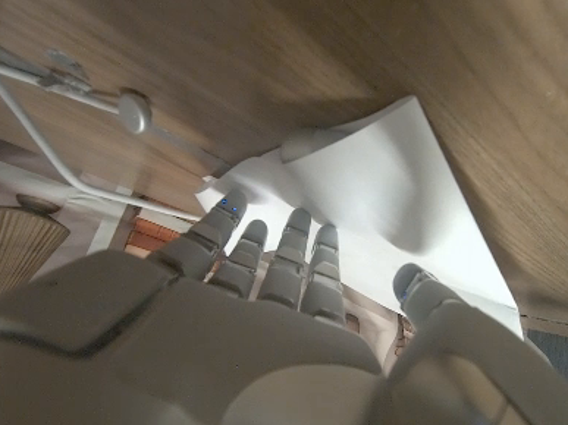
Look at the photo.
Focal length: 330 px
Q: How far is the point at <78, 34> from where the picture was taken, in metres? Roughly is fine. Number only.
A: 0.14
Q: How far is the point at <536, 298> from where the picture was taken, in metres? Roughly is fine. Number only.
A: 0.33
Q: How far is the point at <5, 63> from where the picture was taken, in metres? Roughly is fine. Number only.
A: 0.18
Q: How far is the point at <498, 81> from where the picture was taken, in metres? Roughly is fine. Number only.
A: 0.09
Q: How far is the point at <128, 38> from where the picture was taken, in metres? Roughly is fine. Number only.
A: 0.13
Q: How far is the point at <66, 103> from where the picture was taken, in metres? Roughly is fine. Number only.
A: 0.21
